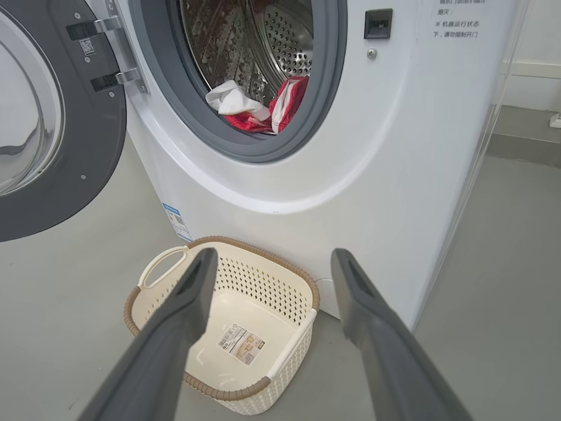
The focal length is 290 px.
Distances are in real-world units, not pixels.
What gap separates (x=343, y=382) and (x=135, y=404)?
46.7 cm

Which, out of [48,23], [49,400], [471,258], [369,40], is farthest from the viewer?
[471,258]

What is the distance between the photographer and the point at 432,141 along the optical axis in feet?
0.808

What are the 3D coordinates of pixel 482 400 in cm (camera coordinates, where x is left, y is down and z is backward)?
(-27.9, 26.2, -39.8)

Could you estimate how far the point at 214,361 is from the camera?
48.0 cm

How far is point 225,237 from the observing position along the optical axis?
0.536 metres

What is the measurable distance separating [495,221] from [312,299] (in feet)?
1.643

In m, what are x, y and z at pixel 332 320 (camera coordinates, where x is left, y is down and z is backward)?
(-0.093, 0.196, -0.518)

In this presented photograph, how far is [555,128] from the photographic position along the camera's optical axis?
78.8cm

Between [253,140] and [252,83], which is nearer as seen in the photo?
[253,140]

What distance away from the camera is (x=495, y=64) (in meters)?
0.195

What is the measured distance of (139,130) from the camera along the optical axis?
1.734 feet

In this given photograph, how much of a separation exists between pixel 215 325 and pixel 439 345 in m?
0.380

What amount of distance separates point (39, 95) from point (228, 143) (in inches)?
10.76

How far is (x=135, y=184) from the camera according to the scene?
103.3 cm

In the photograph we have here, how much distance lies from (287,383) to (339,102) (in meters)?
0.379

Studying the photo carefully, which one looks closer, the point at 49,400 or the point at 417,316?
the point at 417,316

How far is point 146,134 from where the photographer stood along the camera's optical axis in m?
0.520

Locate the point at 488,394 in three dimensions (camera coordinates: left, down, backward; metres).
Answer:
(-0.290, 0.256, -0.403)

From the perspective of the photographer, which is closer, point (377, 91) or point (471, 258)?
point (377, 91)

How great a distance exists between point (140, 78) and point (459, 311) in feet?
2.192

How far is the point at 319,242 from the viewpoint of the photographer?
0.412 metres

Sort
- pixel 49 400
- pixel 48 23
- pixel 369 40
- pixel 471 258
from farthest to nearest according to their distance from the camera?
pixel 471 258 → pixel 49 400 → pixel 48 23 → pixel 369 40
